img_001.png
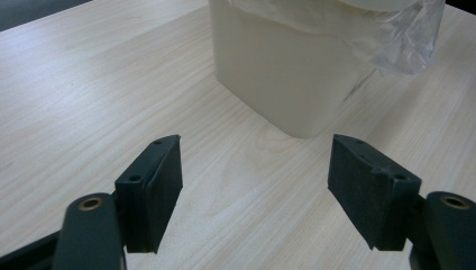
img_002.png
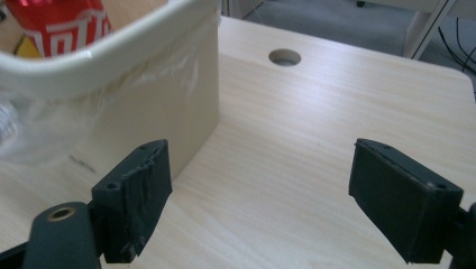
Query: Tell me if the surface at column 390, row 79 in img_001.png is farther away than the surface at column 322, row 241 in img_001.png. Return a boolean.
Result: True
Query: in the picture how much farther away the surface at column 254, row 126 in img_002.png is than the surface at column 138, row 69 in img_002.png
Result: 135 millimetres
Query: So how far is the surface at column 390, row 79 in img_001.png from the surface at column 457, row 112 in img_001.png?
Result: 80 millimetres
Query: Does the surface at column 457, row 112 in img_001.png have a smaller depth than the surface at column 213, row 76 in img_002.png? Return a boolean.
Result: False
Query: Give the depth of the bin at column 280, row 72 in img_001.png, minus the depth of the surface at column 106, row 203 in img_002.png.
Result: 130 millimetres
